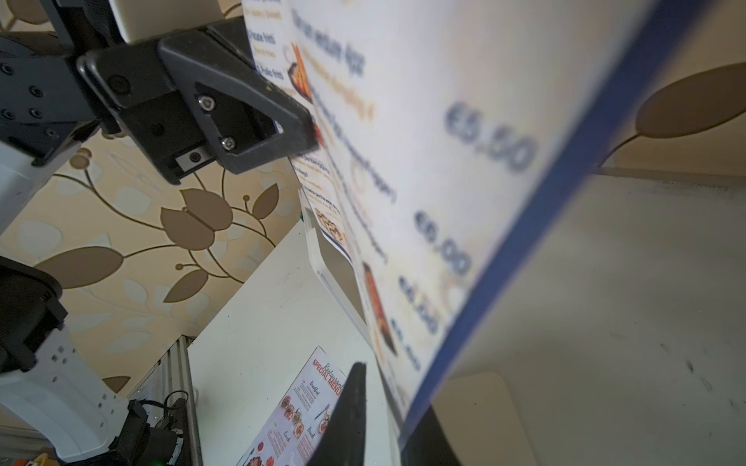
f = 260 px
Query: distance from fingertips to the Dim Sum Inn menu seen at column 283, row 445, in mm?
Result: 414 millimetres
